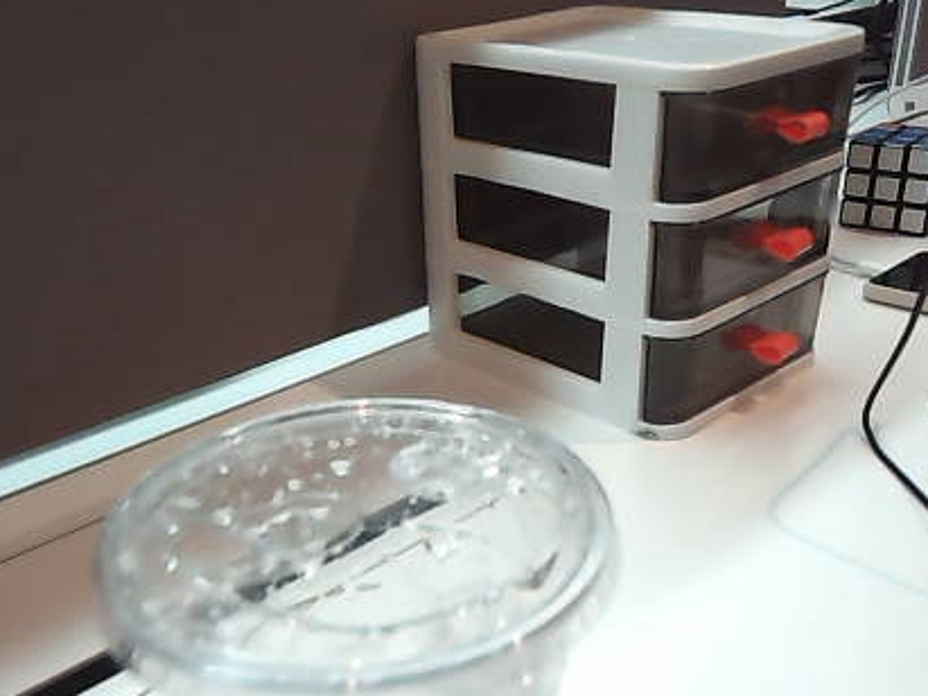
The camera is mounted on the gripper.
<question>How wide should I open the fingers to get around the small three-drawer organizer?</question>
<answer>about 19.0 cm</answer>
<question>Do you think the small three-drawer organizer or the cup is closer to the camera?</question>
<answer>the cup</answer>
